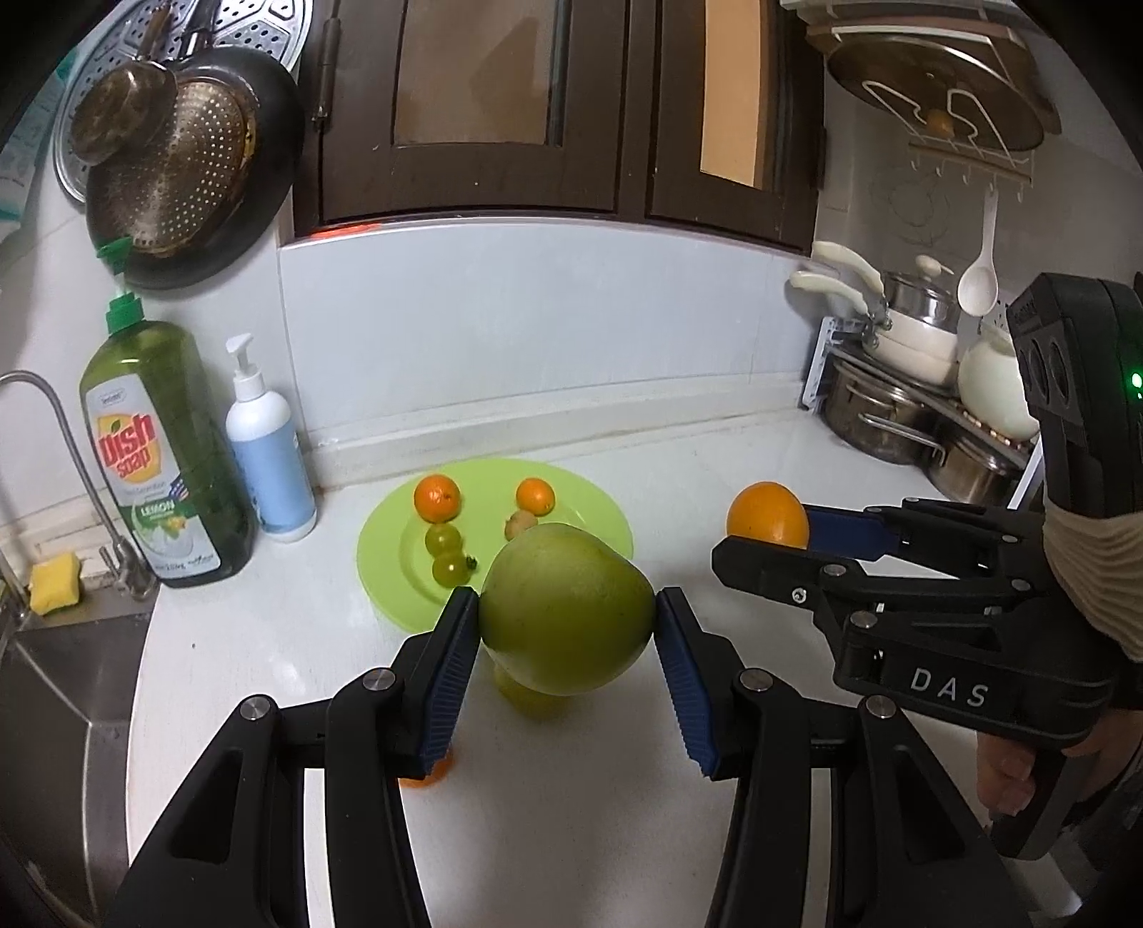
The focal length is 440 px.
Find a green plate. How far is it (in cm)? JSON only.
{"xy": [394, 565], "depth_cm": 31.7}
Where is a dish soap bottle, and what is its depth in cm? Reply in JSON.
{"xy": [259, 423], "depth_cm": 28.1}
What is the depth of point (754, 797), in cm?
4.7
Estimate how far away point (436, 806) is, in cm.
18.4
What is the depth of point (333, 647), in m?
0.264
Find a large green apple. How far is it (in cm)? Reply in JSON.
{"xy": [565, 610], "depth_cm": 9.9}
